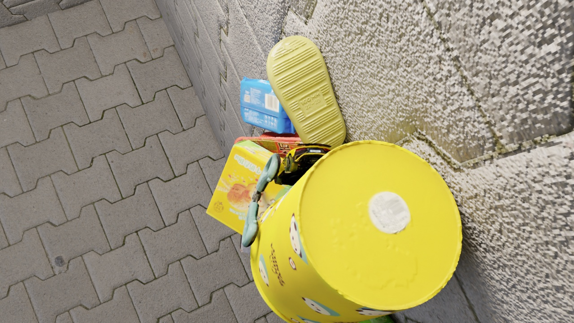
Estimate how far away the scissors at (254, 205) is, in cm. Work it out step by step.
Opposite edges: (275, 153), (244, 246)
True size parallel to the image plane ~ 15.6 cm
Apparent size = sqrt((275 - 244)**2 + (246 - 153)**2) = 98 px
Focal length ~ 410 px
Distance from the camera = focal length * true size / apparent size = 410 * 15.6 / 98 = 65.3 cm
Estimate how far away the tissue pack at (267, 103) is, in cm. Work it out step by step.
Opposite edges: (244, 76), (276, 133)
True size parallel to the image plane ~ 13.2 cm
Apparent size = sqrt((276 - 244)**2 + (133 - 76)**2) = 65 px
Distance from the camera = focal length * true size / apparent size = 410 * 13.2 / 65 = 83.3 cm
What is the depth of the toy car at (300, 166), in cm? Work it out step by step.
Opposite edges: (275, 183), (317, 143)
True size parallel to the image plane ~ 9.1 cm
Apparent size = sqrt((317 - 275)**2 + (183 - 143)**2) = 58 px
Distance from the camera = focal length * true size / apparent size = 410 * 9.1 / 58 = 64.3 cm
